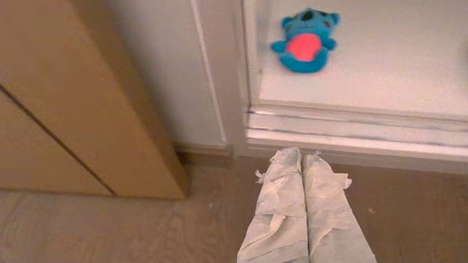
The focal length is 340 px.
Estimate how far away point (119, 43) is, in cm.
38.9
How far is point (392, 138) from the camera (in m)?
0.734
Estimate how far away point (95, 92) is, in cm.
41.2
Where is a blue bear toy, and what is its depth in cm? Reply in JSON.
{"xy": [308, 43], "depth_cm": 74.4}
